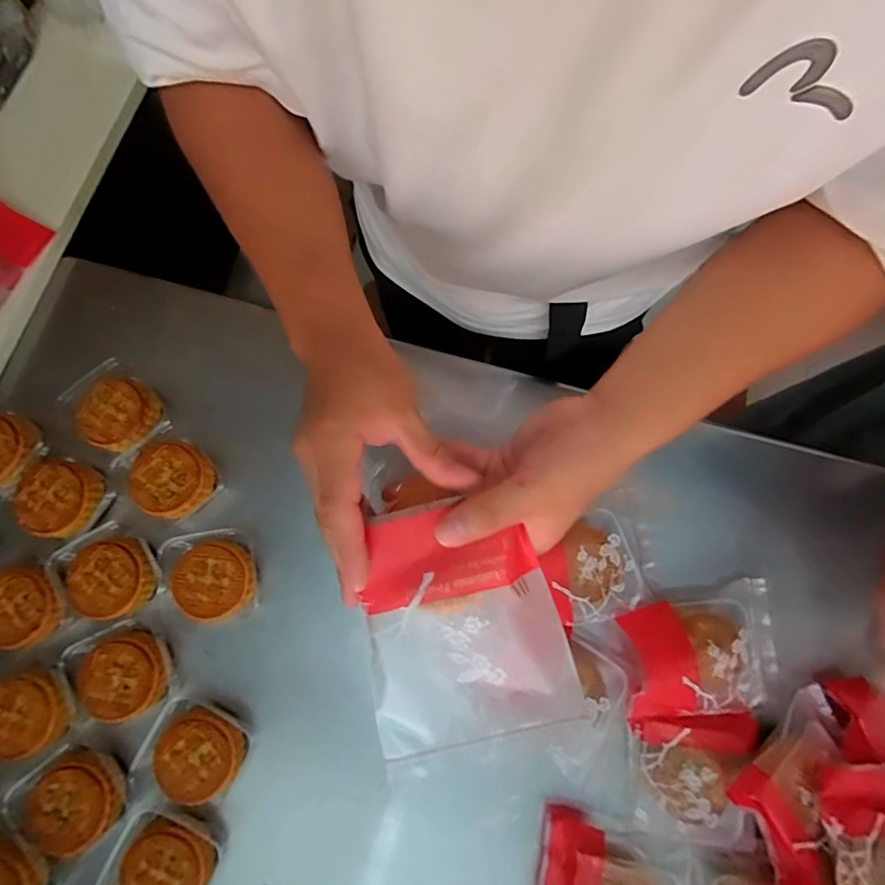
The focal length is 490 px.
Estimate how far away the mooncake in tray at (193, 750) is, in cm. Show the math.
Edges: (197, 703), (197, 807)
True size ~ 8.6 cm
Size in the image = 807 - 703 = 104 px
Distance = focal length * true size / size in the image = 490 * 8.6 / 104 = 40.5 cm
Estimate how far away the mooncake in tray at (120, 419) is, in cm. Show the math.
Edges: (78, 442), (149, 383)
True size ~ 8.7 cm
Size in the image = sqrt((149 - 78)**2 + (442 - 383)**2) = 92 px
Distance = focal length * true size / size in the image = 490 * 8.7 / 92 = 46.3 cm
